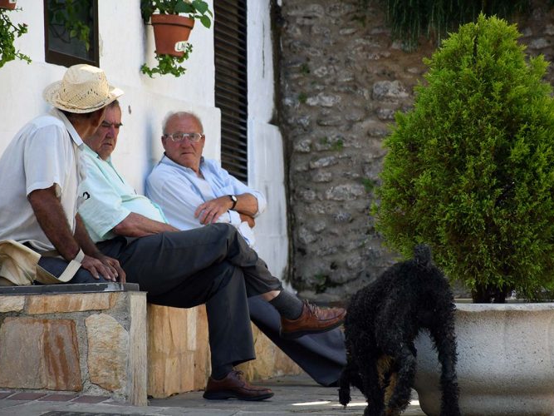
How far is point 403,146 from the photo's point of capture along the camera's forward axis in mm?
7390

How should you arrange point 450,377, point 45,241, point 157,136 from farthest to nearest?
point 157,136
point 45,241
point 450,377

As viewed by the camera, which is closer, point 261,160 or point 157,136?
point 157,136

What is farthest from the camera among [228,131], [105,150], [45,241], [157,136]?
[228,131]

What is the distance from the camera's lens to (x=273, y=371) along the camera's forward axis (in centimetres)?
1188

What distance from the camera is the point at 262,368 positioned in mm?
11593

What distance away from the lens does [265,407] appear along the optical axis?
7910 mm

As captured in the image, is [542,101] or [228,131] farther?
[228,131]

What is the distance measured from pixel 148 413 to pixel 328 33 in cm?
838

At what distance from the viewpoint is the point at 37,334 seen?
23.6 ft

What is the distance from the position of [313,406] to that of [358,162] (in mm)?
6280

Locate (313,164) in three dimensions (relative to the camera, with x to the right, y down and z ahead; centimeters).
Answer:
(27, -32, 1454)

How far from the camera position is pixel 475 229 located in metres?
6.96

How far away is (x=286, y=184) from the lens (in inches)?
579

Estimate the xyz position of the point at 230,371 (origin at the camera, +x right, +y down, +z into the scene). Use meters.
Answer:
(-0.20, 0.69, 8.37)

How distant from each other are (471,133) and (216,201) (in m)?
3.83

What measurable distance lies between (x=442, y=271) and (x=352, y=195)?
24.9 ft

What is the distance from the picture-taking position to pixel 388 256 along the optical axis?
14232 mm

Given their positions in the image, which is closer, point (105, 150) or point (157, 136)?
point (105, 150)

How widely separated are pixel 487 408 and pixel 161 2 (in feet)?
16.4

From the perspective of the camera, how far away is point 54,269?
7452 mm

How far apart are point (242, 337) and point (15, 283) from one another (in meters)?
1.17

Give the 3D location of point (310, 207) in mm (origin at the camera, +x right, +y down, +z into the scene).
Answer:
(243, -3, 14588)
